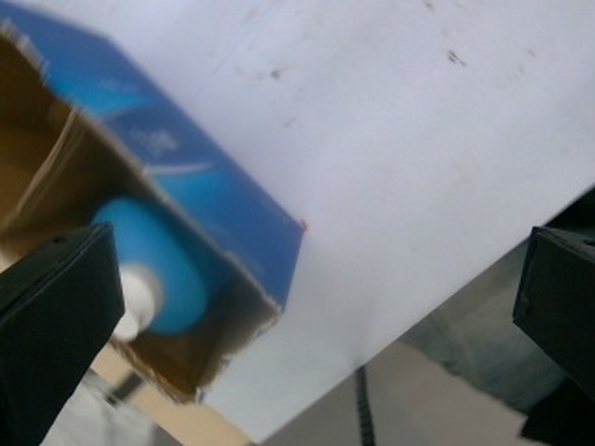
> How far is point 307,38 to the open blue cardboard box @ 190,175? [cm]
Somewhere around 16cm.
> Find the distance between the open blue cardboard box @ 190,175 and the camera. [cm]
25cm, roughly.
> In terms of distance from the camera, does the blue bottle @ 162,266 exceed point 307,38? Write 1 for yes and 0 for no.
0
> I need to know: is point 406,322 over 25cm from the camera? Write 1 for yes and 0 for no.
1
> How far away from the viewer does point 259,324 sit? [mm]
229mm.
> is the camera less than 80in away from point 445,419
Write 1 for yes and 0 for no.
1
